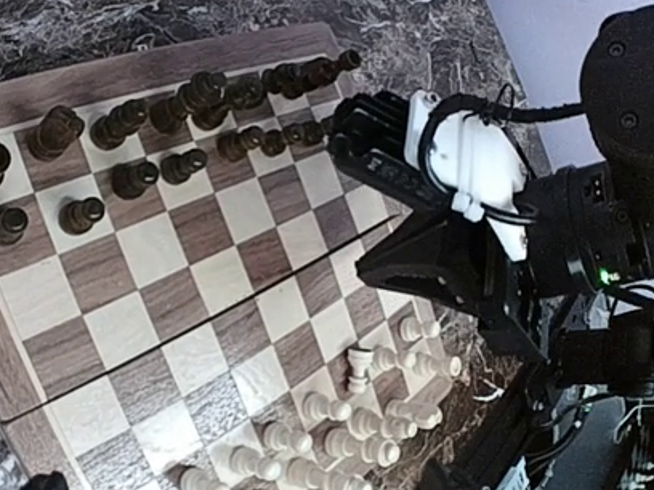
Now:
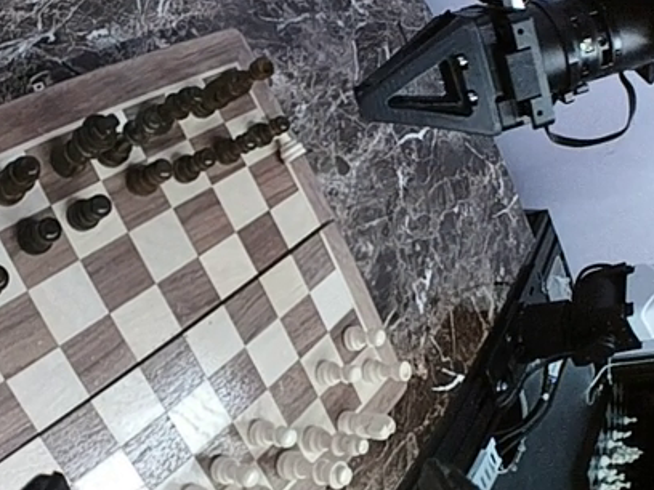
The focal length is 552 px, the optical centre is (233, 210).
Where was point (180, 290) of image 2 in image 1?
[256, 255]
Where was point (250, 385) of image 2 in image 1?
[310, 357]
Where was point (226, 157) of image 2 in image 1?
[310, 138]
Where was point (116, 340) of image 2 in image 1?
[192, 292]
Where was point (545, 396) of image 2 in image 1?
[577, 424]
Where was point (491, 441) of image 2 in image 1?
[521, 460]
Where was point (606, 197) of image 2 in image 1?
hidden
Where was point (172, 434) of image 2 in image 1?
[232, 393]
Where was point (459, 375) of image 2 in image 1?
[499, 389]
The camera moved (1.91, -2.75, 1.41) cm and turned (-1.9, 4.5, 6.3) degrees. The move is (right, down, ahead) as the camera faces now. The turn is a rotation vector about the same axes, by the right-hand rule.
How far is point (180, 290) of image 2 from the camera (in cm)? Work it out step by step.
Match in image 1: (256, 255)
Lens distortion: small
With the camera's turn undone = (256, 255) rotated by (1.9, -4.5, -6.3) degrees = (216, 236)
Disparity in y = 236 - 290 = -54 px
Pixels from centre = 236 - 210 = 26 px
Depth = (focal length × move down - pixels from centre × move ahead) / disparity = (552 × (-2.75) - 26 × 1.41) / (-54) = (-1518 - 36.66) / (-54) = -1554.66 / (-54) = 28.8 cm
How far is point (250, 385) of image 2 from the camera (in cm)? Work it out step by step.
Match in image 1: (310, 357)
Lens distortion: small
With the camera's turn undone = (310, 357) rotated by (1.9, -4.5, -6.3) degrees = (280, 330)
Disparity in y = 330 - 385 = -55 px
Pixels from centre = 330 - 210 = 120 px
Depth = (focal length × move down - pixels from centre × move ahead) / disparity = (552 × (-2.75) - 120 × 1.41) / (-55) = (-1518 - 169.2) / (-55) = -1687.2 / (-55) = 30.7 cm
